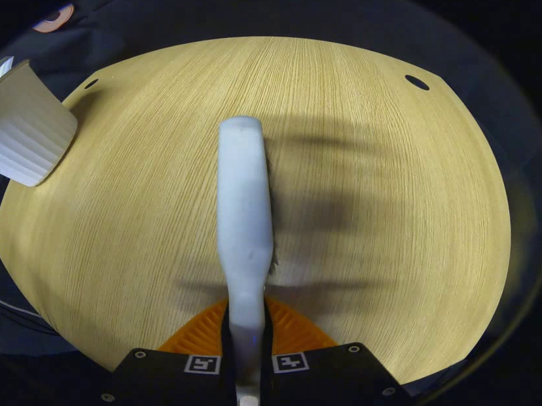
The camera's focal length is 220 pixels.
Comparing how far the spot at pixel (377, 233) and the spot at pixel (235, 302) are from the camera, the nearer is the spot at pixel (235, 302).
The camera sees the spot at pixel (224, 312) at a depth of 114 mm.
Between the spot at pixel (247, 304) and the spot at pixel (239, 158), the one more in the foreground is the spot at pixel (247, 304).
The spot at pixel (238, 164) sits 135 mm from the camera.
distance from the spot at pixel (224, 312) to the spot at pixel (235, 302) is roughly 18 mm
